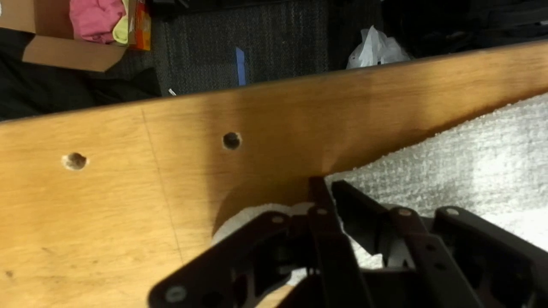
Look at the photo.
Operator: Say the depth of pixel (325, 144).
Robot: Approx. 16.6 cm.
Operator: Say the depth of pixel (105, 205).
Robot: Approx. 17.0 cm.
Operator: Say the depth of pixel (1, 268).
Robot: Approx. 17.8 cm.
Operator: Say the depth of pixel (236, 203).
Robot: Approx. 17.3 cm.
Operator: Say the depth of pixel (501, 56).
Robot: Approx. 15.7 cm.
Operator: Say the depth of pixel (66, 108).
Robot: Approx. 89.1 cm.
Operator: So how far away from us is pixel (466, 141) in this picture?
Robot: Approx. 16.2 cm.
